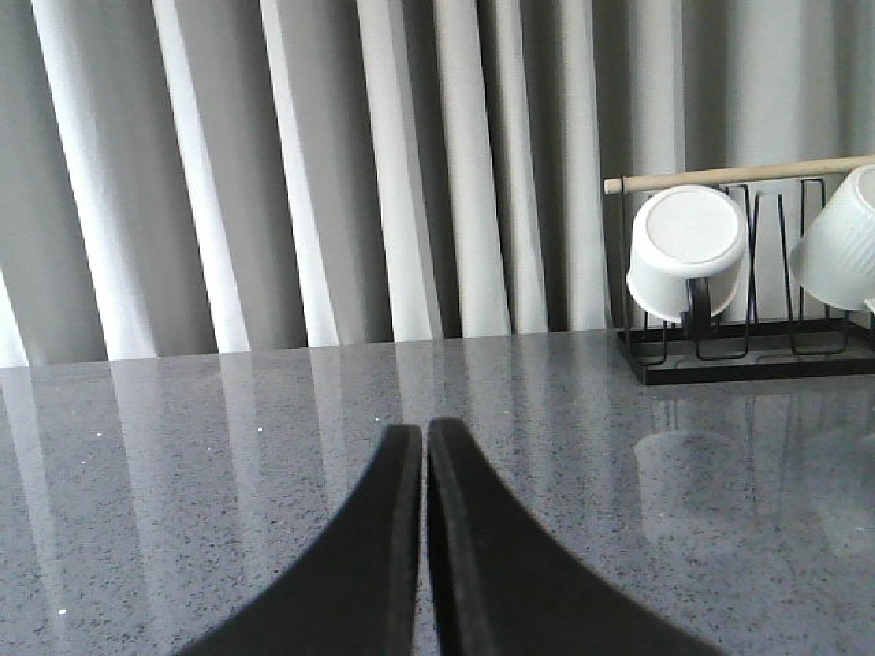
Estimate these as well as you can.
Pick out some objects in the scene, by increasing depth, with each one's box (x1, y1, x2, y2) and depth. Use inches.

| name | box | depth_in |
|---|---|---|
| white mug | [626, 184, 748, 336] | 21.4 |
| white mug | [789, 165, 875, 312] | 22.2 |
| black dish rack | [606, 157, 875, 385] | 25.7 |
| white curtain | [0, 0, 875, 366] | 33.4 |

